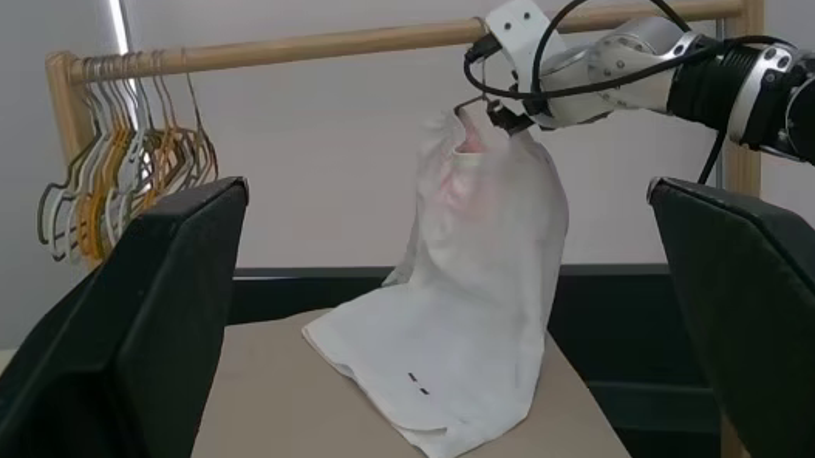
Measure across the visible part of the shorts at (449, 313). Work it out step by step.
Real size ~ 28.8 cm
Opposite edges: (386, 418), (548, 152)
Apparent size = sqrt((548 - 386)**2 + (418 - 152)**2) = 311 px
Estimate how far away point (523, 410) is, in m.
0.514
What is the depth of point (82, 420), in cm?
6.2
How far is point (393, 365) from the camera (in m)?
0.606
